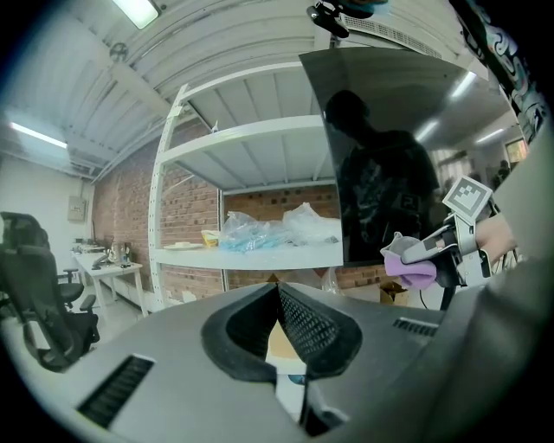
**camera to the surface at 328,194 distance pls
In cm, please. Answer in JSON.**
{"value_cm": 99.2}

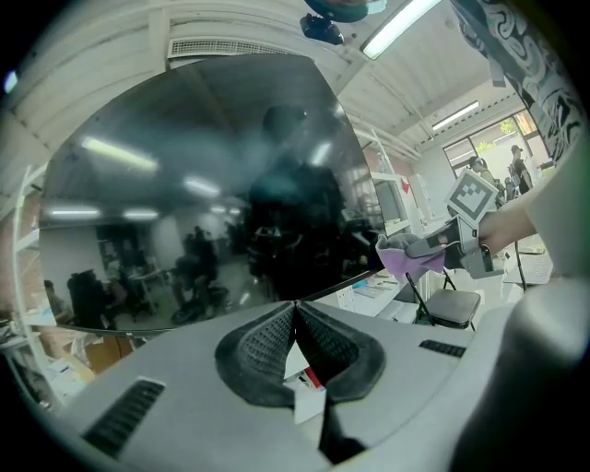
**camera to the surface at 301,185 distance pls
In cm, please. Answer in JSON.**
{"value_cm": 26.1}

